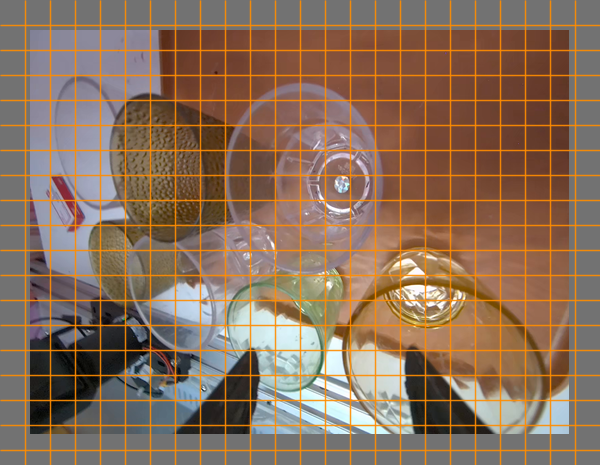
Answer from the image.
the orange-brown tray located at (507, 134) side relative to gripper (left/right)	Right
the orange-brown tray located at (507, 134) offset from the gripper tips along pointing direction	9.7 centimetres
